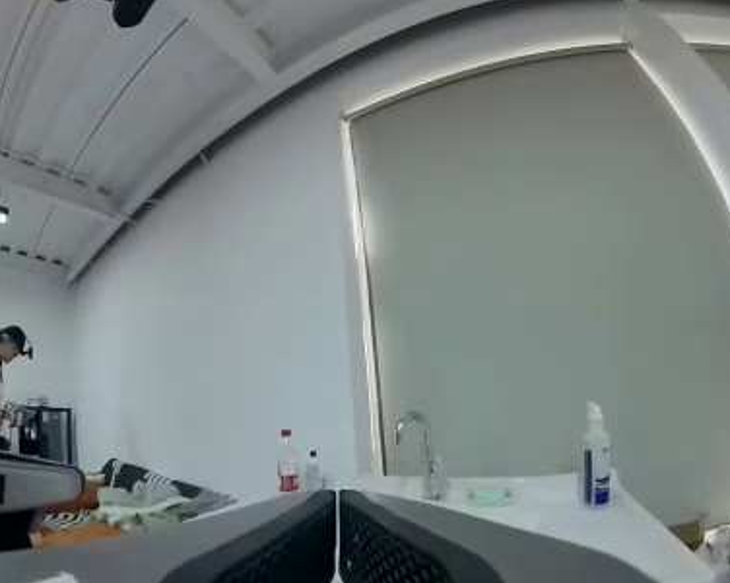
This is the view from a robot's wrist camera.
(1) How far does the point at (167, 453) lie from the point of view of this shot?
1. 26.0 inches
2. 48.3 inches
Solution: 2
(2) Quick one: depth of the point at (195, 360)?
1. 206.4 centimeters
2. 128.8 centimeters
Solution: 2
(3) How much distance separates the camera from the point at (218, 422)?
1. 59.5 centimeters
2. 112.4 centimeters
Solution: 2
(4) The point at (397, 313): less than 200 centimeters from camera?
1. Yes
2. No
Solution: 1
